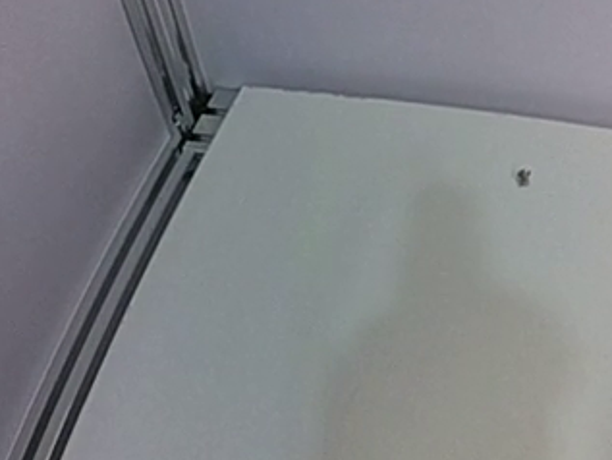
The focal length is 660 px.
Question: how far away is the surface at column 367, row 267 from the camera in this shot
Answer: Around 38.2 cm

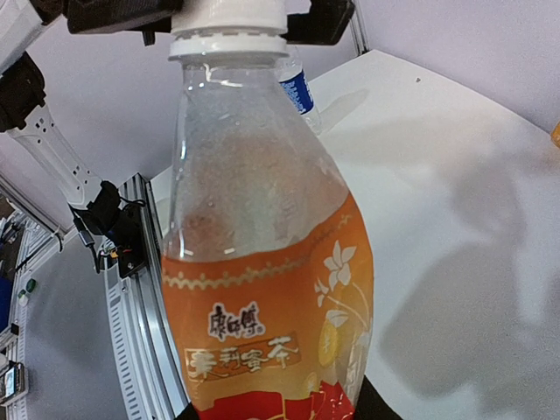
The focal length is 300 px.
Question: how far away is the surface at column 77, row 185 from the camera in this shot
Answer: Around 41.2 cm

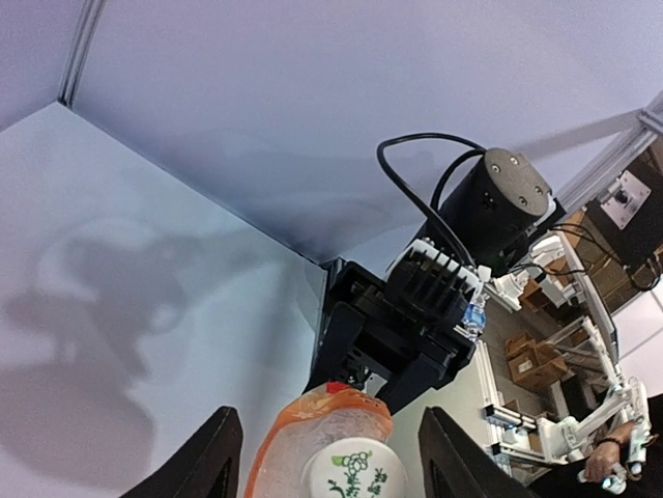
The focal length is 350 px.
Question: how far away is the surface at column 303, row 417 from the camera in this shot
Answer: Around 14.5 cm

